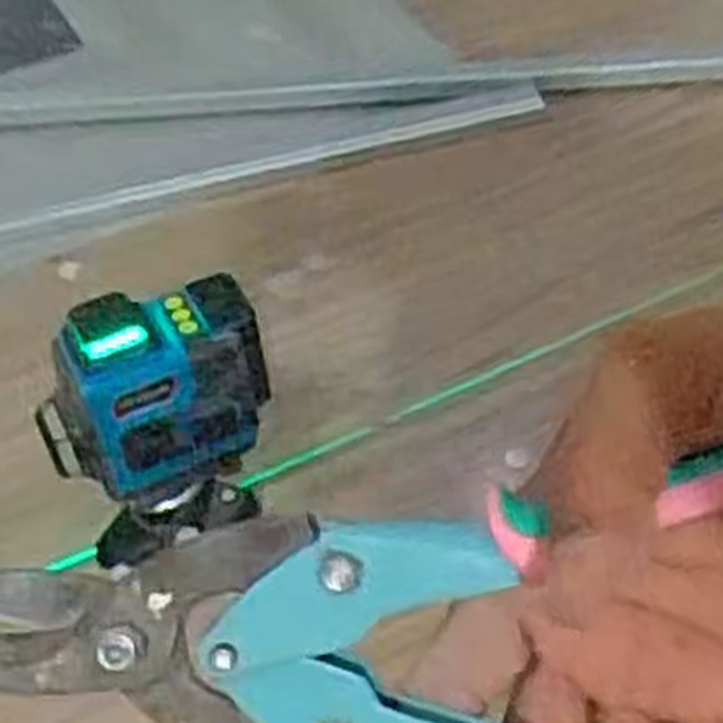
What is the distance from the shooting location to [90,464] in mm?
730

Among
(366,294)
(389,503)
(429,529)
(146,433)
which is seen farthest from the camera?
(366,294)

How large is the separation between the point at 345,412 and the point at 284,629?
646mm

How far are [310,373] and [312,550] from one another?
671 mm

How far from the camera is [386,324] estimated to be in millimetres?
995

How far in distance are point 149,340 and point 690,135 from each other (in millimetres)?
617

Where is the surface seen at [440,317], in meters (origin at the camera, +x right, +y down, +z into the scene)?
(0.063, -0.035, 1.004)

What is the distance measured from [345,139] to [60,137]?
0.900ft

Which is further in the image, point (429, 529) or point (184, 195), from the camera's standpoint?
point (184, 195)

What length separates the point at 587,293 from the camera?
1.04m

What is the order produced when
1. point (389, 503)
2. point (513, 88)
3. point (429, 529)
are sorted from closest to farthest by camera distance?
point (429, 529) → point (389, 503) → point (513, 88)

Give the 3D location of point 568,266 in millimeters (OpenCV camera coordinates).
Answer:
(172, -78, 1042)

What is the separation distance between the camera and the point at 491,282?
1.04 metres

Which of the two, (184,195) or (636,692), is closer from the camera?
(636,692)

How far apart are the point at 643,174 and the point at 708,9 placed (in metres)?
0.19

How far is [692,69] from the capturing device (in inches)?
46.10

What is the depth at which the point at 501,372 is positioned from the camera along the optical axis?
37.06 inches

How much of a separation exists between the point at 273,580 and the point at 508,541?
2.13 inches

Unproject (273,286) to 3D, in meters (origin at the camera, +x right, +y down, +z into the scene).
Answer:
(-0.069, -0.059, 1.015)

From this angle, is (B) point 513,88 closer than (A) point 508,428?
No

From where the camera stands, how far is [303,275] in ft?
3.38

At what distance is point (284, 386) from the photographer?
3.063 ft

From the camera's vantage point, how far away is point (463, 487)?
89.2 centimetres
